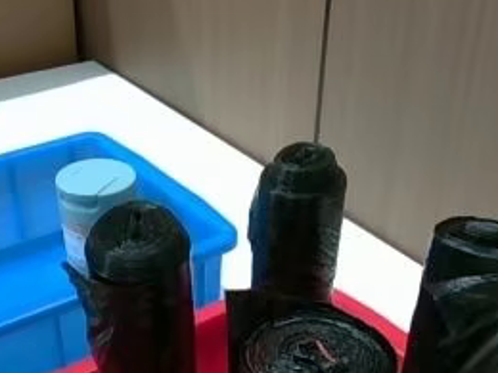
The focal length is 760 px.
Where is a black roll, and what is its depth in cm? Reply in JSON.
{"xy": [299, 194], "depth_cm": 31.8}
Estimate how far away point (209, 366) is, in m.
0.394
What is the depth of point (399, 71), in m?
0.511
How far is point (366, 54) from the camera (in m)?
0.530
